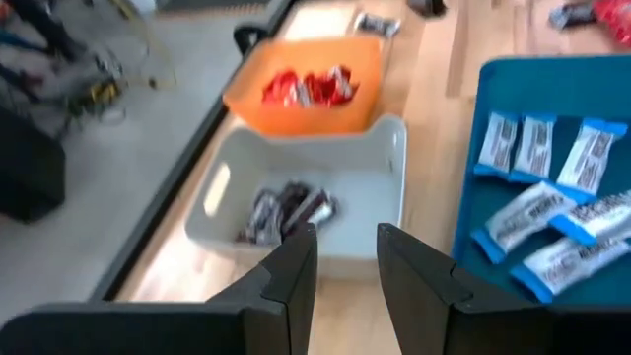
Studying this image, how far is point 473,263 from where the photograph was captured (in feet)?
0.89

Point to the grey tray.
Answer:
(370,246)

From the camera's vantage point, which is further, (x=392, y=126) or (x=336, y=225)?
(x=336, y=225)

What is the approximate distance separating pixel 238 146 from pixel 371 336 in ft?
0.76

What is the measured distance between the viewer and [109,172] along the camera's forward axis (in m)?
2.04

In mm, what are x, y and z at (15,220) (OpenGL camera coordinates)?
(-1934, -255, -2019)

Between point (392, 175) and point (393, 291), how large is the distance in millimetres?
265

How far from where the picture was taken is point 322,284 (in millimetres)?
303

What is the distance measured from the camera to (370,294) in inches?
11.25

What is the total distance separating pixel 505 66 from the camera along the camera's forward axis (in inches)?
12.22

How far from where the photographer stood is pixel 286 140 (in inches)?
13.68

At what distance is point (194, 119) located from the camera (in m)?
2.10

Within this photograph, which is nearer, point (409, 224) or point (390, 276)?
point (390, 276)

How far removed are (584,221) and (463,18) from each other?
1.155 ft

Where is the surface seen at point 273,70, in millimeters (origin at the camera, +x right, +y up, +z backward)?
(-66, 164, -474)

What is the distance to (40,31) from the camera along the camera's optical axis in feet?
8.82

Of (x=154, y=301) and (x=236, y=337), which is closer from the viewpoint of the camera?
(x=236, y=337)

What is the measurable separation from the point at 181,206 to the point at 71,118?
2.90m
